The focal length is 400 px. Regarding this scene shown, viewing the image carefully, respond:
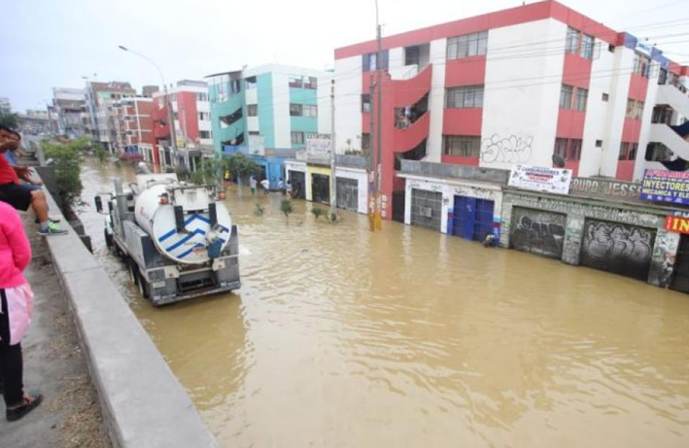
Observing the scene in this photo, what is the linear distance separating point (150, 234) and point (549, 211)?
47.9 ft

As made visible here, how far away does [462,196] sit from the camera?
19.3m

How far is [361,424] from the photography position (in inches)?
265

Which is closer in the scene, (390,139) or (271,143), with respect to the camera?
(390,139)

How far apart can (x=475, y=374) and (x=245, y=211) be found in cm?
2055

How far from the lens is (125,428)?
209 centimetres

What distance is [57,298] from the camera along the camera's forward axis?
4949 millimetres

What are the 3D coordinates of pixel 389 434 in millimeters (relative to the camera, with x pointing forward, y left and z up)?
(6476, -735, -3472)

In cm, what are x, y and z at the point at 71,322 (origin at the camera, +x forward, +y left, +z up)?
(432, 300, -108)

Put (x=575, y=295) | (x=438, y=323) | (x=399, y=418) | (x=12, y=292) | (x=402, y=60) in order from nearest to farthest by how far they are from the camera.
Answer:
(x=12, y=292), (x=399, y=418), (x=438, y=323), (x=575, y=295), (x=402, y=60)

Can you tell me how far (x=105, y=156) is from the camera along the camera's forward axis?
202ft

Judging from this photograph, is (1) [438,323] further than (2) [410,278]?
No

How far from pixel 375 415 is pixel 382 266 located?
847 centimetres

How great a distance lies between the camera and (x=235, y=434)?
6507 millimetres

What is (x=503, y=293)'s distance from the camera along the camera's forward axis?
501 inches

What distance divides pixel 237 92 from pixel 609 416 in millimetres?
40370

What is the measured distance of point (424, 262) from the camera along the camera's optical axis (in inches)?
620

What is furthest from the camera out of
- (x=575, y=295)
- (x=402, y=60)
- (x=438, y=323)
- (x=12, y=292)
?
(x=402, y=60)

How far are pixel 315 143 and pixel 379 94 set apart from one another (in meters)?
7.27

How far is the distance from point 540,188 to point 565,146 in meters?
7.67

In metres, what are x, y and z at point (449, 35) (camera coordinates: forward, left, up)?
(22.85, -5.97, 10.72)

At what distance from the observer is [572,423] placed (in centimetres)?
689

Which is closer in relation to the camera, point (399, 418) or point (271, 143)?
point (399, 418)
